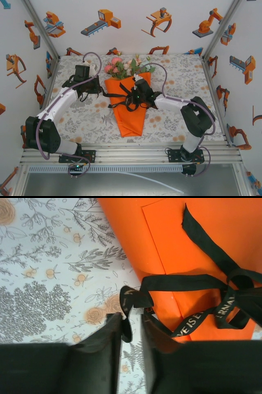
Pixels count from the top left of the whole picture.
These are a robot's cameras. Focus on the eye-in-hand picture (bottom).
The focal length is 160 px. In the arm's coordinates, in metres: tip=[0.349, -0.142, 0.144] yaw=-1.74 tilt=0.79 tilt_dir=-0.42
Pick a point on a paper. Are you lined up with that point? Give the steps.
Paper: at (196, 255)
Spot straight below the gripper: (113, 298)
Gap right in the image ≈ 0.123 m
Gap up in the image ≈ 0.070 m
Image right, in the arm's axes = (cos(yaw), sin(yaw)) = (cos(-1.74), sin(-1.74)) = (-0.168, -0.986)
Image up, in the arm's axes = (-sin(yaw), cos(yaw)) = (0.986, -0.168)
Move = gap right · image right + gap up · image up = 0.123 · (-0.168, -0.986) + 0.070 · (0.986, -0.168) = (0.048, -0.133) m
Goal = tip + move = (0.349, -0.142) + (0.048, -0.133) = (0.397, -0.275) m
Length of the move = √(0.048² + (-0.133)²) = 0.141 m
Lined up (within 0.02 m)? 0.141 ≥ 0.02, so no
